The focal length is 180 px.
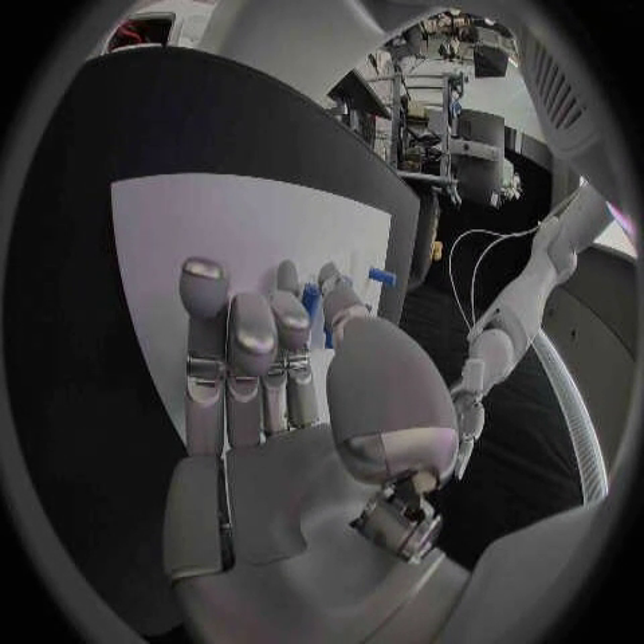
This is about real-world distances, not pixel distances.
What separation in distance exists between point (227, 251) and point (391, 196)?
0.322m

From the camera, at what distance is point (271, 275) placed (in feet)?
0.444

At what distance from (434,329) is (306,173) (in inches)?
88.16

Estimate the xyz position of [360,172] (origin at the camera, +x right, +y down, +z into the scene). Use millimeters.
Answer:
(55, -151, 194)

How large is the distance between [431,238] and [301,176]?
157.8cm

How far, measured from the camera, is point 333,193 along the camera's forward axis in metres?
0.168

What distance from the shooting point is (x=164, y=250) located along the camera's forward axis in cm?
7.2

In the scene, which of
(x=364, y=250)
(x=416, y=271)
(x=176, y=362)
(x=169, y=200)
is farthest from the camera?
(x=416, y=271)

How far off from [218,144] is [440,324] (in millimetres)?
2513

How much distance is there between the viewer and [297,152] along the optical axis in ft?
0.389

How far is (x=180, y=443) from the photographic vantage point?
105 millimetres

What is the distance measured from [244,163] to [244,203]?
2.2cm

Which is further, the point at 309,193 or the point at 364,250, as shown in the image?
the point at 364,250

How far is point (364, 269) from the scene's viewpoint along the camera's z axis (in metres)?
0.267

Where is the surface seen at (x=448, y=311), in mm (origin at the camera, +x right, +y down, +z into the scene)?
(1987, -112, 2289)

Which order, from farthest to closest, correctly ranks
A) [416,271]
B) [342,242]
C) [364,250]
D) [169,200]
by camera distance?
[416,271] → [364,250] → [342,242] → [169,200]

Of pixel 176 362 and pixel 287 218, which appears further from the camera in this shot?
pixel 287 218

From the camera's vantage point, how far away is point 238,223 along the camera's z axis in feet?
0.335

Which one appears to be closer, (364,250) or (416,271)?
(364,250)

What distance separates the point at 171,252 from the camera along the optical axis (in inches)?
2.96

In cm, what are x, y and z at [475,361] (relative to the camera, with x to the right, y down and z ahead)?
(30.0, 6.1, 25.9)

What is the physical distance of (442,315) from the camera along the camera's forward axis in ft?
7.090

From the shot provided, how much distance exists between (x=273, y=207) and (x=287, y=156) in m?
0.036
